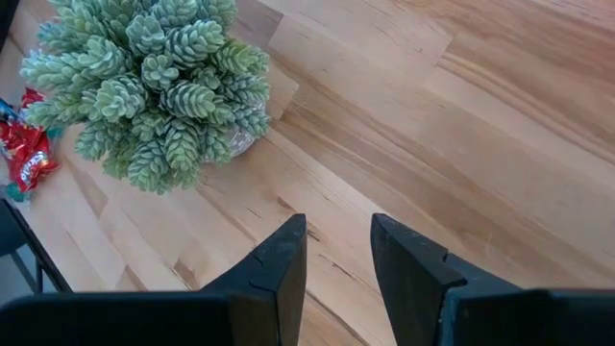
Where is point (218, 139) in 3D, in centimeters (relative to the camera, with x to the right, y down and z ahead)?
(-6.1, -2.1, 20.0)

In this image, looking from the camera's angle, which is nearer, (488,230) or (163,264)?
(488,230)

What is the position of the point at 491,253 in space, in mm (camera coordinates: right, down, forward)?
(115, 52, 199)

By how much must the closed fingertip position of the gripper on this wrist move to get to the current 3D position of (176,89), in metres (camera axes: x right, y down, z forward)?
(-0.086, -0.064, 0.062)

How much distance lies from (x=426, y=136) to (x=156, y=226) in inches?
11.03

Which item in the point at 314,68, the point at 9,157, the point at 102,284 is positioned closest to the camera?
the point at 314,68

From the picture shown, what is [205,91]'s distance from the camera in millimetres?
170

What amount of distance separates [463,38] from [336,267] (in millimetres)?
188

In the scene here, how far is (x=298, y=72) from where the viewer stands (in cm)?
26.4

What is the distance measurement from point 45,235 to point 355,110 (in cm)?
44.8

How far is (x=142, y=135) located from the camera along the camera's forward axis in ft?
0.59

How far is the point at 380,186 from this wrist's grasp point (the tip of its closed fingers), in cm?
12.8

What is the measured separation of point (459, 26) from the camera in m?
0.21

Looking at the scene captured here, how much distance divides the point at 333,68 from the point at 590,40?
162 mm

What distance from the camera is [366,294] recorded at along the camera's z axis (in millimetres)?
232

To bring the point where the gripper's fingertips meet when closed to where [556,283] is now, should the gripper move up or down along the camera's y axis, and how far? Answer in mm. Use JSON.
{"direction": "down", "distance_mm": 47}

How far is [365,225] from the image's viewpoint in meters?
0.23

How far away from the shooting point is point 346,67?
24.6cm

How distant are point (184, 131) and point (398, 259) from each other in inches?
5.91

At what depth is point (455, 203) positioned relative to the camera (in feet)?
0.69

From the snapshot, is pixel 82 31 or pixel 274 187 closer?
pixel 82 31

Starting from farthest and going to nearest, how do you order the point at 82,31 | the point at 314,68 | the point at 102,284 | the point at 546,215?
the point at 102,284 → the point at 314,68 → the point at 546,215 → the point at 82,31

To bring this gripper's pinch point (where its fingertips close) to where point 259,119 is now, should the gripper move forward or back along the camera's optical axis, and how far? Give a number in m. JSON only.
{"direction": "forward", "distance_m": 0.096}

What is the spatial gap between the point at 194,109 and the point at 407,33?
0.526 feet

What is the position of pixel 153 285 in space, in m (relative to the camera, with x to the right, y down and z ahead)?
(-0.169, 0.119, 0.326)

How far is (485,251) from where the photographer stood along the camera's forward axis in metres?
0.20

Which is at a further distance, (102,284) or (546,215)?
(102,284)
